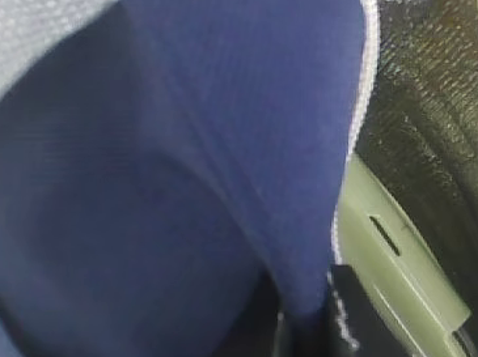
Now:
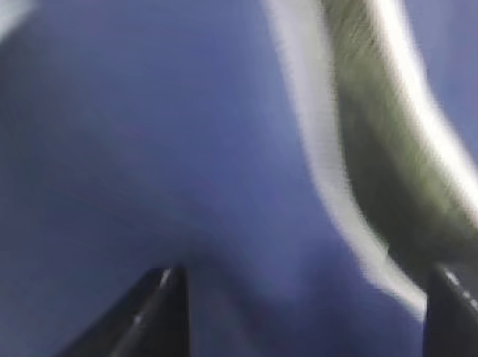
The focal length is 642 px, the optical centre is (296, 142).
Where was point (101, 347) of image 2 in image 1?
on the gripper
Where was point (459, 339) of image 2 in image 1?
on the gripper
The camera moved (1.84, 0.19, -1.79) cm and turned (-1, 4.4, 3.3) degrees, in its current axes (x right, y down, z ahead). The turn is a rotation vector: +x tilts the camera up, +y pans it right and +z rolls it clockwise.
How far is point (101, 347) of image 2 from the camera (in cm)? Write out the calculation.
In image 1: it moves with the camera, so can't triangulate
Depth: about 9.4 cm
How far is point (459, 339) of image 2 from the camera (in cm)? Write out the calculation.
In image 1: it moves with the camera, so can't triangulate
Depth: about 11.2 cm
